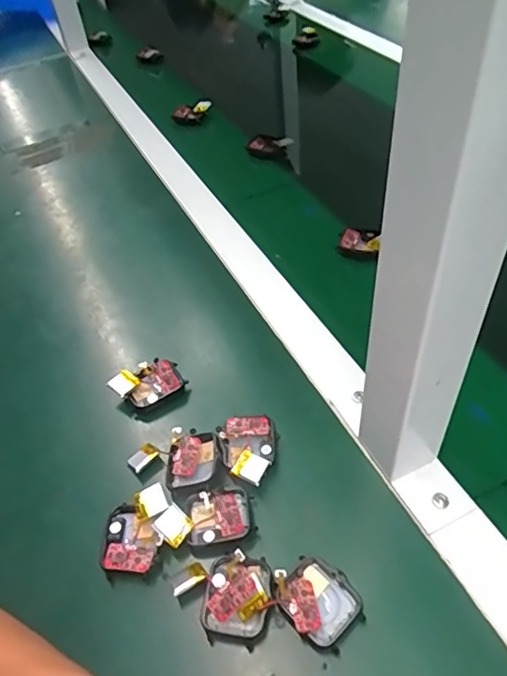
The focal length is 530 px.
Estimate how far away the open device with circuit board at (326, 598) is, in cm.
30.5
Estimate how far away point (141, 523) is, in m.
0.331
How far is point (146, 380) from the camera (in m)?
0.410
